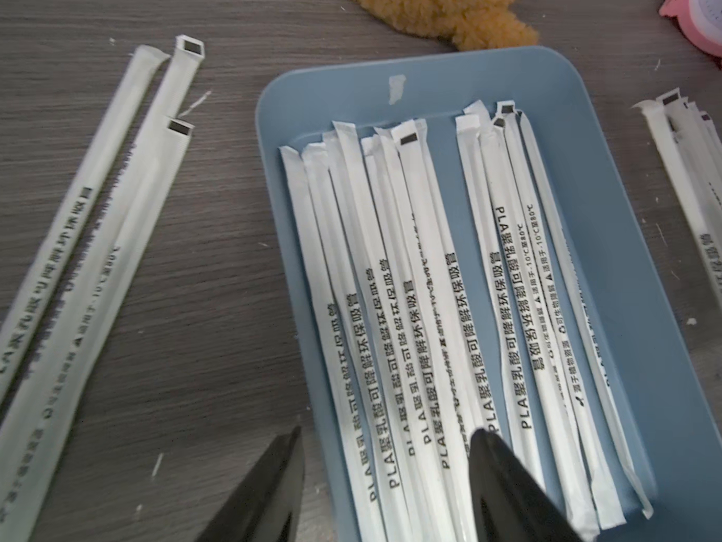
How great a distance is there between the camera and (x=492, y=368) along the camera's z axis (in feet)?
0.61

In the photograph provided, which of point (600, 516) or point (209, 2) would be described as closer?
point (600, 516)

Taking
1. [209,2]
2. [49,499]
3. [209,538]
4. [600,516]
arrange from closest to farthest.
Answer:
1. [209,538]
2. [49,499]
3. [600,516]
4. [209,2]

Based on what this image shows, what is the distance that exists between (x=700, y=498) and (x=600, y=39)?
0.29 metres

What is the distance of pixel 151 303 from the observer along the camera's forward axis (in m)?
0.18

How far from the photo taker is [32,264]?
0.17 m

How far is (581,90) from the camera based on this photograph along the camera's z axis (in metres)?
0.19

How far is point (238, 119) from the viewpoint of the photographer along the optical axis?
204 millimetres

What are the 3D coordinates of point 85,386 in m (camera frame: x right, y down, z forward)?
(-0.125, 0.049, 0.168)

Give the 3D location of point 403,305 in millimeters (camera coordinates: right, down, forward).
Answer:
(23, 16, 184)

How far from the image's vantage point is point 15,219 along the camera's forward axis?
6.97 inches

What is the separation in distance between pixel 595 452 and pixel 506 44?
22.1cm

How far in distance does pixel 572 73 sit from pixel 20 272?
0.30 meters

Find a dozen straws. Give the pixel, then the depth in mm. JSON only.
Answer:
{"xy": [413, 308], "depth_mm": 185}

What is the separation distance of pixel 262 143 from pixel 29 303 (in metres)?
0.13

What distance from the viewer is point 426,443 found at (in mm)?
171

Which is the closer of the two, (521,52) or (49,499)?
(49,499)

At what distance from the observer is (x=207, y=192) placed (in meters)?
0.19
